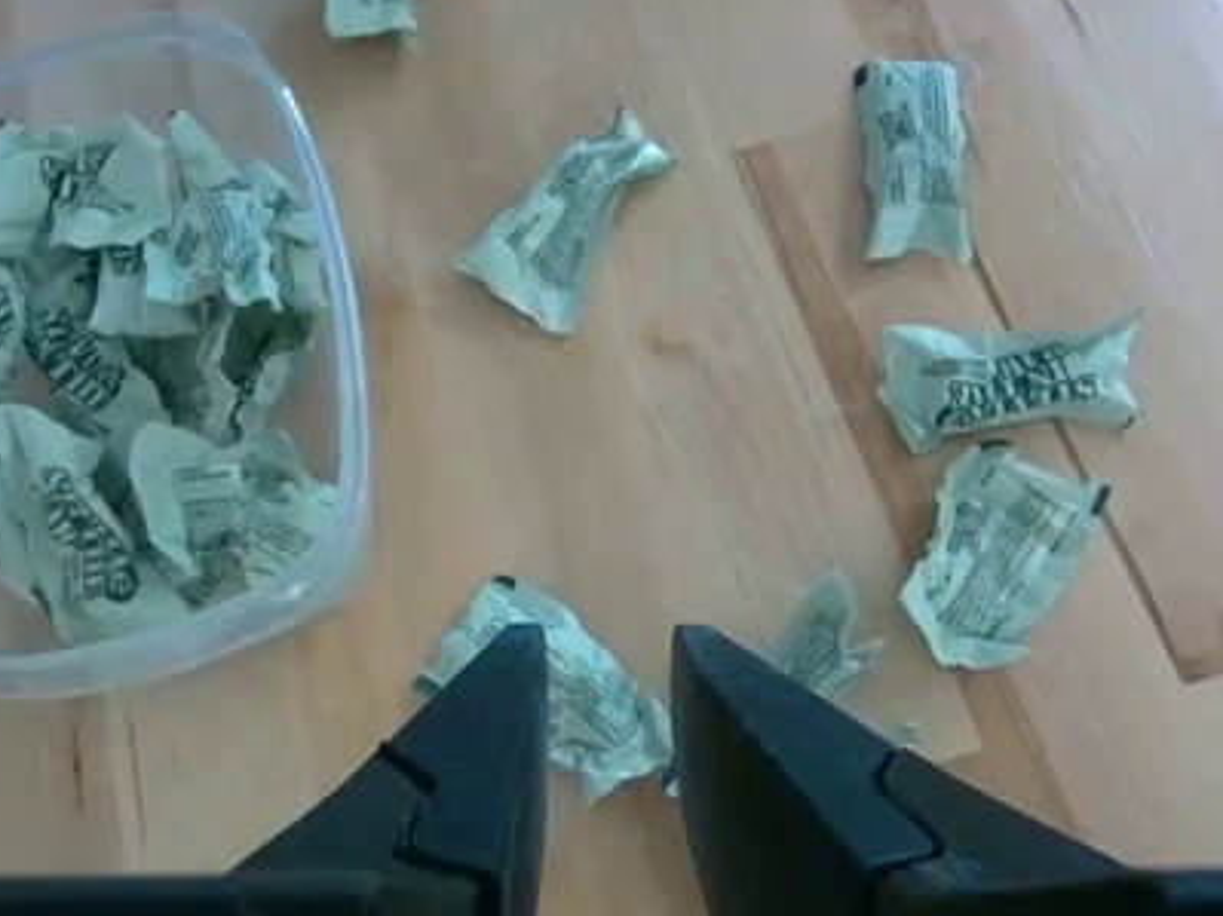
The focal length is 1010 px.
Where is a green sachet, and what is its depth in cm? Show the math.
Position in the image: (1013, 513)
Edges: (933, 534), (1058, 590)
Apparent size = sqrt((1058 - 933)**2 + (590 - 534)**2) = 137 px
Physical size ~ 2.9 cm
Distance from the camera = focal length * physical size / apparent size = 1010 * 2.9 / 137 = 21.4 cm
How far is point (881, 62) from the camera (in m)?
0.253
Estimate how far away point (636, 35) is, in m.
0.269
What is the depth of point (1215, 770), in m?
0.198
